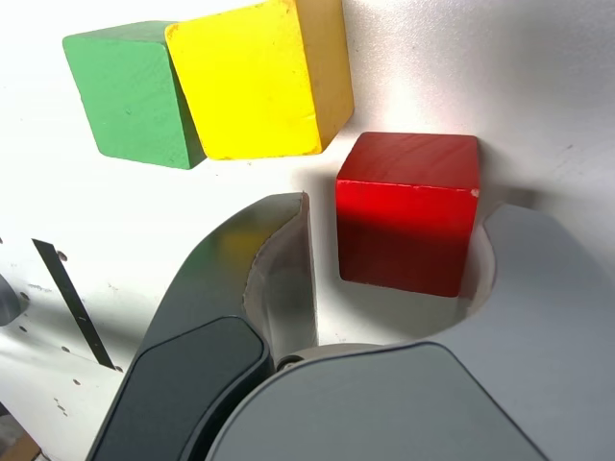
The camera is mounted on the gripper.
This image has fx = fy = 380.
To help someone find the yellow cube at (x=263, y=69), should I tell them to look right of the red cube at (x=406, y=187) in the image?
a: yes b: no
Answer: b: no
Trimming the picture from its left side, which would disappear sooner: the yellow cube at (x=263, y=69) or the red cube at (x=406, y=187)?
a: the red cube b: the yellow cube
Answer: b: the yellow cube
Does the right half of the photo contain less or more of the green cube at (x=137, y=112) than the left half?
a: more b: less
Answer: b: less
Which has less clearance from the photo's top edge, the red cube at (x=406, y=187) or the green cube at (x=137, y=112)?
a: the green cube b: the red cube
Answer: a: the green cube
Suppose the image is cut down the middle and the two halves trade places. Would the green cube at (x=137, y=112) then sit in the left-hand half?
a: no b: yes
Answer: a: no
